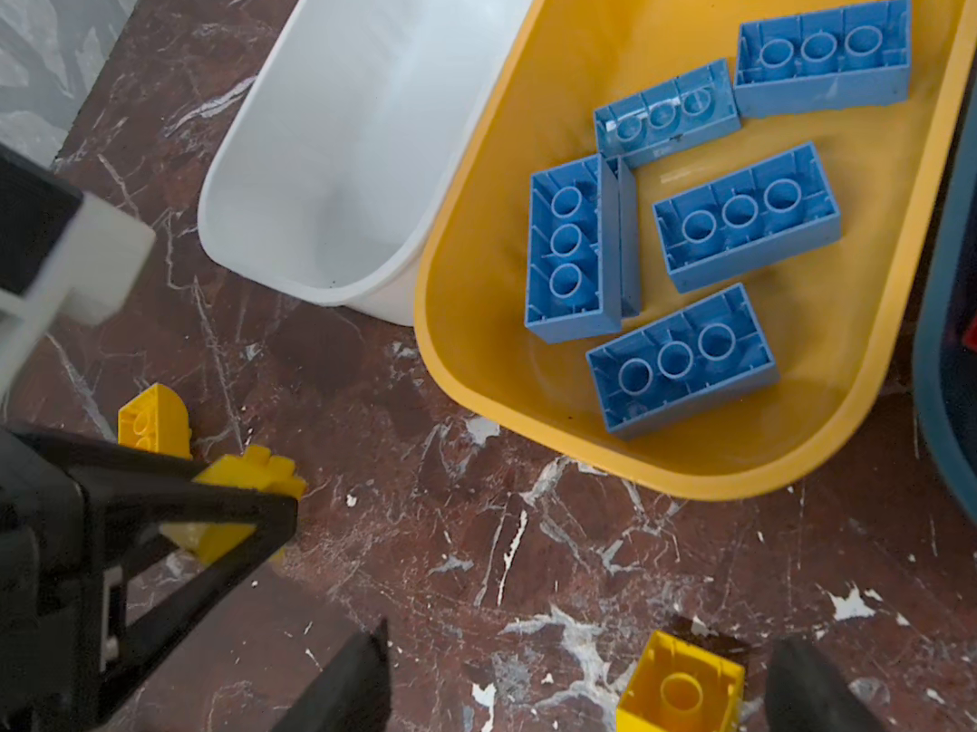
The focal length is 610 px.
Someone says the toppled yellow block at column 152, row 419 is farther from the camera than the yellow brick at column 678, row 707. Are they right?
Yes.
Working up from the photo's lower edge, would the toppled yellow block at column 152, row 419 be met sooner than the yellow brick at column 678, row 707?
No.
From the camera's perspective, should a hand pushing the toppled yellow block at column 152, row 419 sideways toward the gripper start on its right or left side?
Left.
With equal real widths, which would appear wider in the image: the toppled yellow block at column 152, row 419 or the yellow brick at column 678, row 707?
The yellow brick.
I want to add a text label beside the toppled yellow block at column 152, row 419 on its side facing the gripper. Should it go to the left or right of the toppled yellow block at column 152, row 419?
Right.
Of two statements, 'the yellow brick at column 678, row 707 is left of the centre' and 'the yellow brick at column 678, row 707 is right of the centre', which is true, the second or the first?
The second.
